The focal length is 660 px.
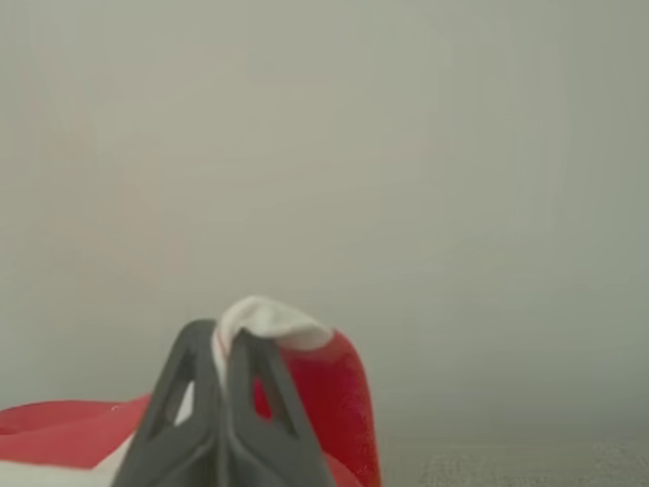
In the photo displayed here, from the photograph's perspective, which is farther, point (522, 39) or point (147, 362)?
point (147, 362)

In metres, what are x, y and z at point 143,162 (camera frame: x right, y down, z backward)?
(-0.112, -0.050, -0.405)

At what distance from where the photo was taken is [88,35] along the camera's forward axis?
1.252ft

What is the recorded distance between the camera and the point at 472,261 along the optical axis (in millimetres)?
398

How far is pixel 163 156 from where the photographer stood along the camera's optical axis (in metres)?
0.402

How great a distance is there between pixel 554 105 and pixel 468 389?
0.179 metres

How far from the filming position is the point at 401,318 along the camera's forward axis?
41.9 cm

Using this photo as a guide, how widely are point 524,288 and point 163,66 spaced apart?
246mm

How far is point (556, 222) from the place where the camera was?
1.258 feet

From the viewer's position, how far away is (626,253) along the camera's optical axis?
38.4cm

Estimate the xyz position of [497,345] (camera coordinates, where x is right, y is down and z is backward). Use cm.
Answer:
(10.6, 6.3, -41.6)

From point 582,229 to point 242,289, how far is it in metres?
0.203

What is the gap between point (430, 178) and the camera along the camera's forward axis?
0.385 meters

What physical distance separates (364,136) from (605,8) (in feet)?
0.422

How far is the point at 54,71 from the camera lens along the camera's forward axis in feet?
1.286

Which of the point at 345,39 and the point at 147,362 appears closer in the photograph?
the point at 345,39

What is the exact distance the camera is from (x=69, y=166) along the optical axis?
1.356 feet

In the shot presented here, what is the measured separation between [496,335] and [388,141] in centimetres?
13.7

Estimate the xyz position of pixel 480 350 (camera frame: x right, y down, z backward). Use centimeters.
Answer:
(9.7, 6.7, -41.9)

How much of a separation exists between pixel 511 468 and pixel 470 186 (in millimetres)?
157
